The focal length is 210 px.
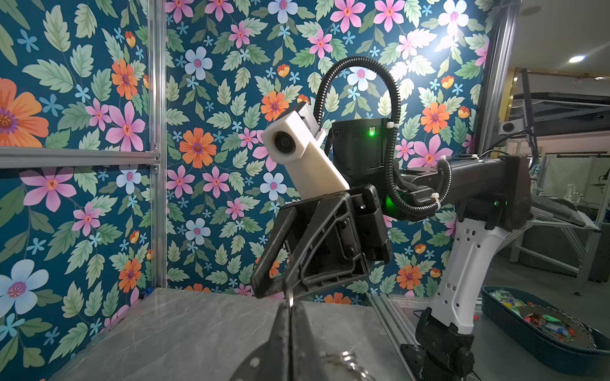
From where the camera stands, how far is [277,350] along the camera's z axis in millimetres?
69

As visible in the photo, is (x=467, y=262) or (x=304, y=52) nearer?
(x=467, y=262)

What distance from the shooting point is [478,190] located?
0.321 m

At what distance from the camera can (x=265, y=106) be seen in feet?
2.190

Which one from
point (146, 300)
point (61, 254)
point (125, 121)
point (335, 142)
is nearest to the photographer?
point (335, 142)

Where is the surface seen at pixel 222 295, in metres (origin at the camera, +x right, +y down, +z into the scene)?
(-0.222, 0.306, 0.679)

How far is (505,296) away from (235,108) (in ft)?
3.308

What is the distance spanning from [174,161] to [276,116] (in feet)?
1.176

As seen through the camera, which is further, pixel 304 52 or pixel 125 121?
pixel 304 52

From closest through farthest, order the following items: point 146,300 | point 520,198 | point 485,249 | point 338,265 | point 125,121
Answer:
point 338,265 < point 520,198 < point 485,249 < point 125,121 < point 146,300

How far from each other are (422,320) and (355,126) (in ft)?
1.381

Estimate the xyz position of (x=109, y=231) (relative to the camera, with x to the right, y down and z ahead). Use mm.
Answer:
(-462, 91, 539)

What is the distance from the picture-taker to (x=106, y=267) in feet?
1.764

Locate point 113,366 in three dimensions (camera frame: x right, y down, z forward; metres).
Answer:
(-0.362, 0.330, 0.430)

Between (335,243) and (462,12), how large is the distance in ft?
2.736

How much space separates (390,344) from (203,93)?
85.2 centimetres

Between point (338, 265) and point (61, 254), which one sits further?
point (61, 254)

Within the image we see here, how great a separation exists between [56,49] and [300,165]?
529 millimetres

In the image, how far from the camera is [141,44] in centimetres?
59.9

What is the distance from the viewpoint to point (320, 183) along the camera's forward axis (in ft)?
0.646

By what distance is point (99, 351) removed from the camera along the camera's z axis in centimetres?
45.8

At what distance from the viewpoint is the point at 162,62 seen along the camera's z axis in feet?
2.130

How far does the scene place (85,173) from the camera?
1.536 ft
